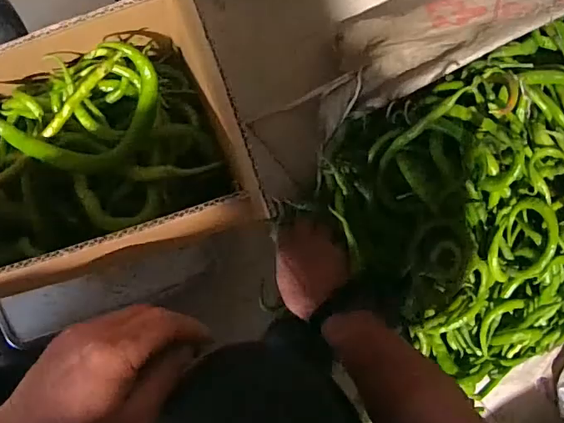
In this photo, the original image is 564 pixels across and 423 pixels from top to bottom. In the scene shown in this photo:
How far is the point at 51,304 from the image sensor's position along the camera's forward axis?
59.2 centimetres

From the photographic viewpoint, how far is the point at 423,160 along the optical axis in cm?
65.2

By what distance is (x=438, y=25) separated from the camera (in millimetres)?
634

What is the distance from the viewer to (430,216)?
616 millimetres

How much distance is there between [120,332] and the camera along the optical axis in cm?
26.6

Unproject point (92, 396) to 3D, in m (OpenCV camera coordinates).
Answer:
(-0.094, 0.099, 0.241)

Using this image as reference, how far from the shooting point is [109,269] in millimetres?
601

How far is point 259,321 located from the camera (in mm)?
710

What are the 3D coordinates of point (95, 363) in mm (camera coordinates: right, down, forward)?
(-94, 83, 249)

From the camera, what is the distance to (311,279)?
0.630m

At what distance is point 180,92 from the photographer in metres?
0.490
